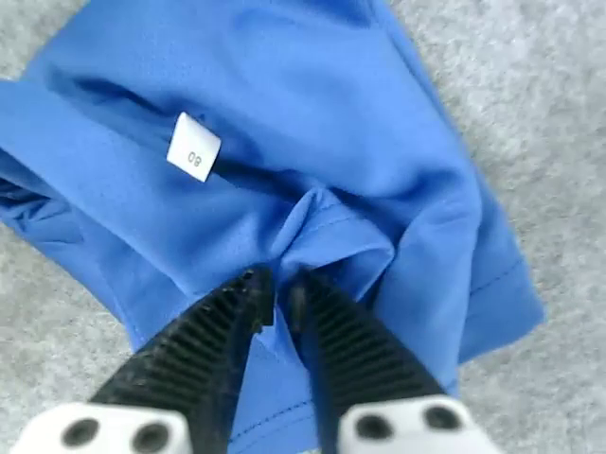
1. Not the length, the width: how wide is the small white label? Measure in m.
To grasp the small white label, the gripper must open about 0.013 m.
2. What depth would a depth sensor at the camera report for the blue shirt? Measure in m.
The depth at the blue shirt is 0.119 m.
